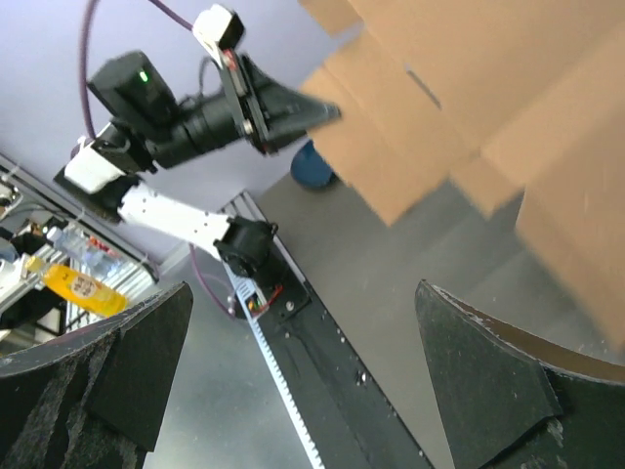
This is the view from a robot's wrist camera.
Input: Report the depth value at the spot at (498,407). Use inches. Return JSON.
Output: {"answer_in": 3.4}
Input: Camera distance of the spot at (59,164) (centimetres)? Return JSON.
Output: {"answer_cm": 73.6}
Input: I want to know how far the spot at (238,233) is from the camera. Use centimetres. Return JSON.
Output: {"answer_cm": 61.0}
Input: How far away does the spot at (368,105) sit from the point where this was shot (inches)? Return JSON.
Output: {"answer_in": 15.5}
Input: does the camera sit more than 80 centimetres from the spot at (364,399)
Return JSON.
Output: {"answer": false}
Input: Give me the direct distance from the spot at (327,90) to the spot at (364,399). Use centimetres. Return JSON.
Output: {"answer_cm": 39.0}
